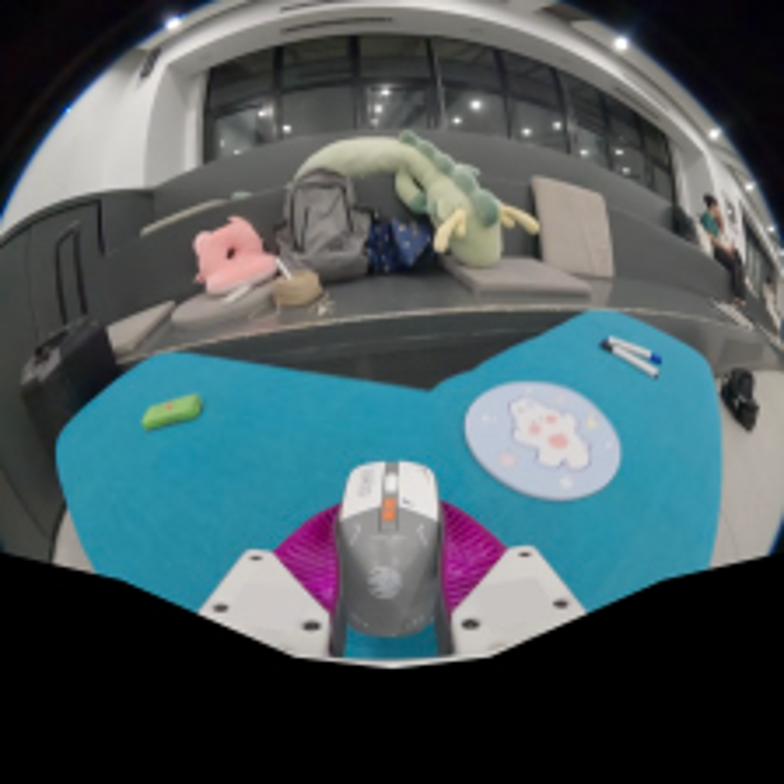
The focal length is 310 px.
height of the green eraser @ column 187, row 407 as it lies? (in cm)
about 2.4 cm
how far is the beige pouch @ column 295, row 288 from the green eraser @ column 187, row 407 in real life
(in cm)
about 54.4 cm
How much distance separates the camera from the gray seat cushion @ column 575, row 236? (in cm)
about 109.8 cm
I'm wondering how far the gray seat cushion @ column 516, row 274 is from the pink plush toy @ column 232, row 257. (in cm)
about 105.0 cm
